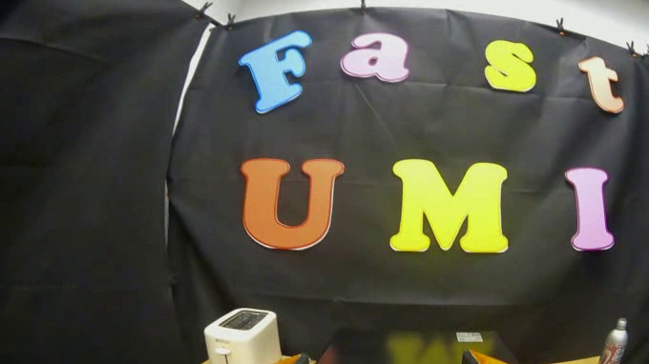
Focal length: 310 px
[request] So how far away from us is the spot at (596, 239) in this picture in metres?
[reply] 0.624 m
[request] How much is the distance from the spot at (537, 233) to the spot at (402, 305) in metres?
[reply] 0.461 m
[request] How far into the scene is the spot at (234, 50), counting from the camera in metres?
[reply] 1.085 m
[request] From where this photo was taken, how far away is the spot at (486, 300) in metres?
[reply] 0.690 m
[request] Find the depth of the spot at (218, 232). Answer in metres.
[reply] 0.913 m
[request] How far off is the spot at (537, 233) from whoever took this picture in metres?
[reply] 0.696 m
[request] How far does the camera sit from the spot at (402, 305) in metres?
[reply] 0.766 m
